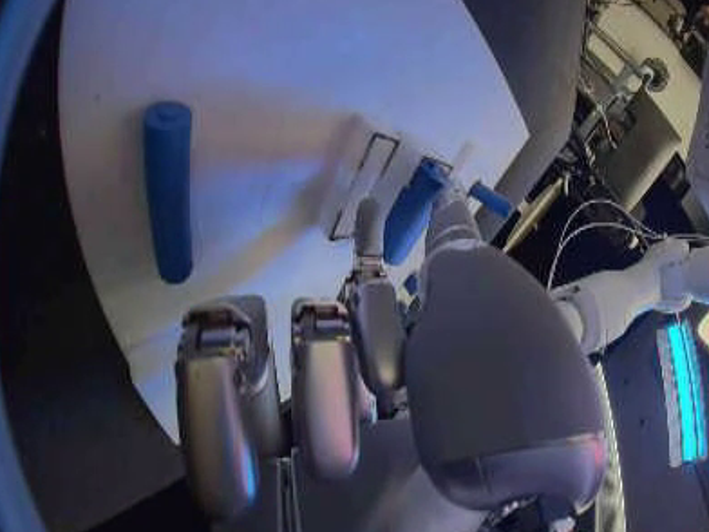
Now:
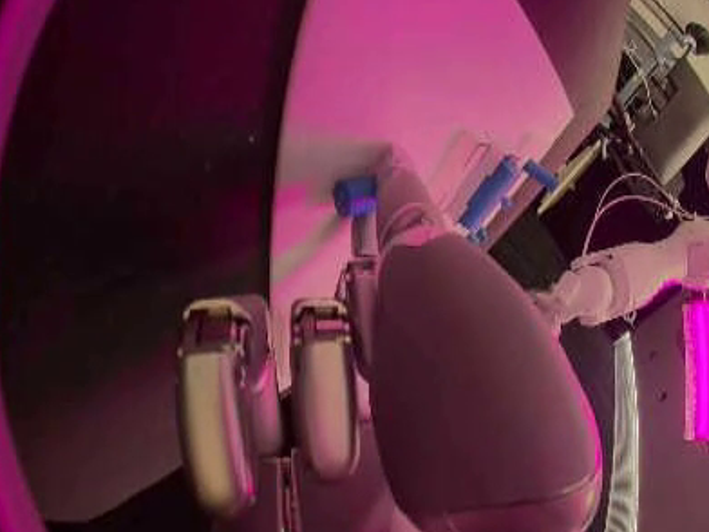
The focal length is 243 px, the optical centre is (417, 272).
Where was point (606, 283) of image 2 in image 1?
[575, 317]
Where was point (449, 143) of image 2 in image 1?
[336, 137]
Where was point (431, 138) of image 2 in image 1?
[299, 124]
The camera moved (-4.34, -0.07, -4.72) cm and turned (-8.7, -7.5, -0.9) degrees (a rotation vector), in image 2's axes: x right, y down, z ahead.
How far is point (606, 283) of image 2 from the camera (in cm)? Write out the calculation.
In image 1: (575, 317)
Lens distortion: too large to triangulate
Depth by eye ≈ 35.7 cm
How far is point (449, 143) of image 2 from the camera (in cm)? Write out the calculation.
In image 1: (336, 137)
Lens distortion: too large to triangulate
Depth by eye ≈ 14.4 cm
